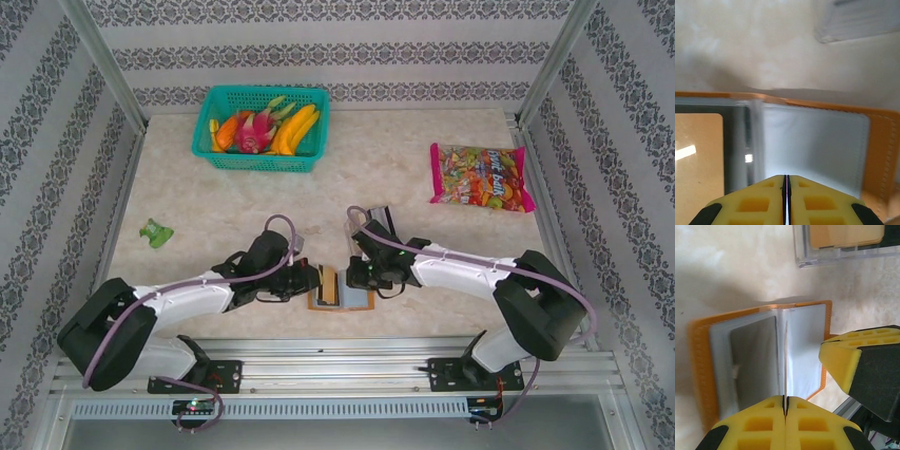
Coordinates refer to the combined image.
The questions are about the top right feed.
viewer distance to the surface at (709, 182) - 10.9 centimeters
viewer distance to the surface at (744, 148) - 11.9 centimeters
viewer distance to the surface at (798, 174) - 11.7 centimeters
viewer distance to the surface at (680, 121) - 9.7 centimeters
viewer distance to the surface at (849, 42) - 9.2 centimeters
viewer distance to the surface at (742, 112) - 11.4 centimeters
